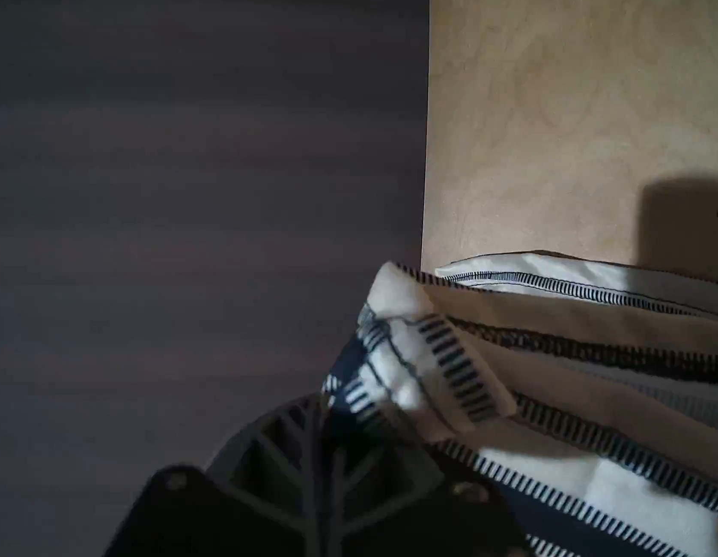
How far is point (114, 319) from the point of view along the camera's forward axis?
729mm

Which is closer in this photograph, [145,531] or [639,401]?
[145,531]

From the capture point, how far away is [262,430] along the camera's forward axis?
0.10m

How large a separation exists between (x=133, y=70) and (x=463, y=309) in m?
0.79

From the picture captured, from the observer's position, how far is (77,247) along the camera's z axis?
68.9 centimetres

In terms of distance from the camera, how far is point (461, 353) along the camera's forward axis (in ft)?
0.31

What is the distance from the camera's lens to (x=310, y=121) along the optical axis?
78.6 cm

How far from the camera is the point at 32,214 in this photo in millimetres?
655

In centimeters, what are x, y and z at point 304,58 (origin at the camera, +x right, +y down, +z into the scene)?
(-9.8, -41.7, 76.3)

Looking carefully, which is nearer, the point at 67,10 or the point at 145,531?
the point at 145,531

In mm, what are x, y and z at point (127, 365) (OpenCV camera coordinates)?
(-443, 168, 751)

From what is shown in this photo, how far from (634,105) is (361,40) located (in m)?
0.74

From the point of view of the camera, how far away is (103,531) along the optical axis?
2.585 ft

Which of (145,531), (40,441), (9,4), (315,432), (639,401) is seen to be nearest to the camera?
(145,531)

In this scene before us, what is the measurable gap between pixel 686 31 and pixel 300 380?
2.735ft

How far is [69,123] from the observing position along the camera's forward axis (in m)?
0.65

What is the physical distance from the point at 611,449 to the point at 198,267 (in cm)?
75.3

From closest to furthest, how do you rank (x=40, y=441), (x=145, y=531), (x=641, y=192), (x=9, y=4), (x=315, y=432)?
(x=145, y=531) → (x=315, y=432) → (x=641, y=192) → (x=9, y=4) → (x=40, y=441)

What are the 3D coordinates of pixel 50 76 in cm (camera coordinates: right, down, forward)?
(-53.8, -36.0, 62.8)

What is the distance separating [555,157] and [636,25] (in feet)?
0.24

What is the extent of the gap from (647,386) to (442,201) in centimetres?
22.5

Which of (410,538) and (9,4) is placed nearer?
(410,538)

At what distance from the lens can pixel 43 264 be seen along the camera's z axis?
0.67 metres
